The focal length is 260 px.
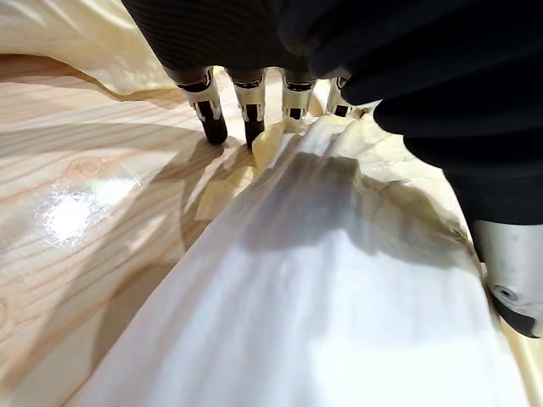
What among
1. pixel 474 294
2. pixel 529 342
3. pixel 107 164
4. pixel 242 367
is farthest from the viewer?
pixel 107 164

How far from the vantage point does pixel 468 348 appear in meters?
0.06

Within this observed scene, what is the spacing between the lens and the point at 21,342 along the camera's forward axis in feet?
0.27

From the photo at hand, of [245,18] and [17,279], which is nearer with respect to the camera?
[245,18]

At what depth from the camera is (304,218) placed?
0.08 metres

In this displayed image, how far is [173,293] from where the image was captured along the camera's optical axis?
66mm

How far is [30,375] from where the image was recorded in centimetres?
7.9

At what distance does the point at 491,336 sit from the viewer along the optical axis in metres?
0.06

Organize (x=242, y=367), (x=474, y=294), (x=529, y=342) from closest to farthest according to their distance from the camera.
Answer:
1. (x=242, y=367)
2. (x=474, y=294)
3. (x=529, y=342)

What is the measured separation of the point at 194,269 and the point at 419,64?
0.228ft

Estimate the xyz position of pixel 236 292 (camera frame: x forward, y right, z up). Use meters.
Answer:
(0.062, -0.010, -0.020)

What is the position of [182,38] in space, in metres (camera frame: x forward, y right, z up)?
(0.072, -0.027, 0.049)

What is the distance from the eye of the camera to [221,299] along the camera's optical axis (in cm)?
6.0

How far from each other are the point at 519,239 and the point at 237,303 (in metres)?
0.08

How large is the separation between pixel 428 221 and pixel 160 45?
0.10 metres

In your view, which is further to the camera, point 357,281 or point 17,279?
point 17,279

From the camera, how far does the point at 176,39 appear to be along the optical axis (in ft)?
0.24

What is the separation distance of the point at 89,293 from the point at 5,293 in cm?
2.6

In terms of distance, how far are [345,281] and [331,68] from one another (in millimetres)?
52

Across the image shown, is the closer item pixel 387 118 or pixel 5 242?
pixel 387 118

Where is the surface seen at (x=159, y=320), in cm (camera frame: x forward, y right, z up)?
(6.1, -2.8, -2.6)

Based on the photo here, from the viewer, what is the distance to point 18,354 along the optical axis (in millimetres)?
81
